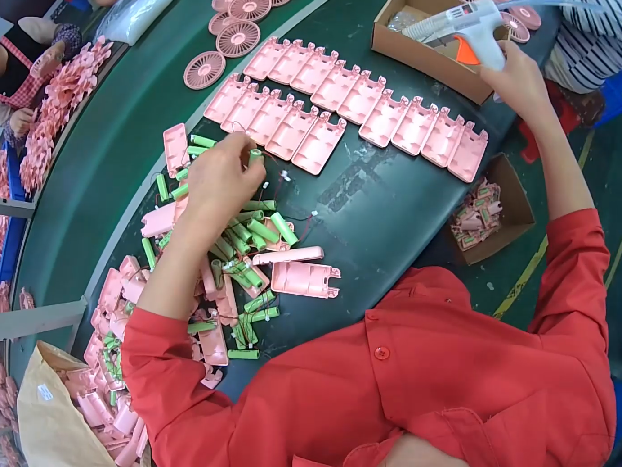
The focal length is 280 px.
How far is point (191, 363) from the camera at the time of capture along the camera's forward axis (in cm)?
26.7

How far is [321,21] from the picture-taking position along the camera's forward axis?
1.364ft

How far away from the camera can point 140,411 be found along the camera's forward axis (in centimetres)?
20.4

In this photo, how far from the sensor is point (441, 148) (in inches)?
14.60

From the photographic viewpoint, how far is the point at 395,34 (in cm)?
33.2

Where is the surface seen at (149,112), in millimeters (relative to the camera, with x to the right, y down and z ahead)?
(-340, -264, 481)

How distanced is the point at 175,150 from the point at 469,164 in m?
0.48

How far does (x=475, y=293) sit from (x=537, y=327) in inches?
37.26

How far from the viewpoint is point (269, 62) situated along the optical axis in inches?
16.30

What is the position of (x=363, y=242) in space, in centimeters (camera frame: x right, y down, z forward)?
(7.4, 1.3, 38.6)

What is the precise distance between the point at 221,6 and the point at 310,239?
1.861 feet

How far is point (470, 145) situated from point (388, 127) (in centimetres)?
13.5

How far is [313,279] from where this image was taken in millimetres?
382

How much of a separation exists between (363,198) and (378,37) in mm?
267

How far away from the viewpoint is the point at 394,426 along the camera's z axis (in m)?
0.18

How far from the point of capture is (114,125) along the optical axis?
0.50 meters

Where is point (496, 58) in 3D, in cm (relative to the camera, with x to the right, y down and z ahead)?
(25.5, -24.1, 26.0)

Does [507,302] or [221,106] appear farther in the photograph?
[507,302]

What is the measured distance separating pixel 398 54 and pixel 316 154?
0.743ft
